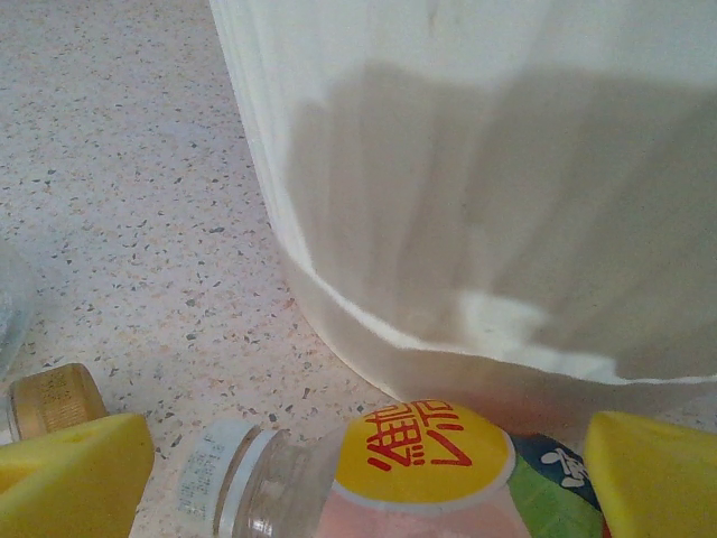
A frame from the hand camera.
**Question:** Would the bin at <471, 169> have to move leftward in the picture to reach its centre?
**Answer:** yes

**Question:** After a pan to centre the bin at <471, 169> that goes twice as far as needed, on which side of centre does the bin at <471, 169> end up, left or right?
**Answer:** left

